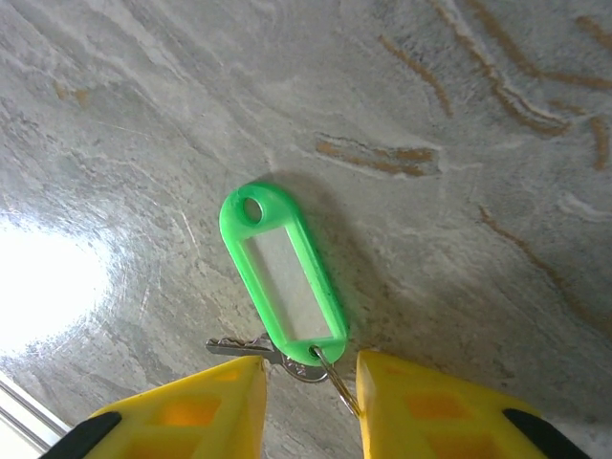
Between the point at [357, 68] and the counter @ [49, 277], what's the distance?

13.2 centimetres

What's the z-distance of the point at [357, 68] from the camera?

6.7 centimetres

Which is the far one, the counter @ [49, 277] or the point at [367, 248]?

the counter @ [49, 277]

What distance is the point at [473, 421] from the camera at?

6.1 centimetres

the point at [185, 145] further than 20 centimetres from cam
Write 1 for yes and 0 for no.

0

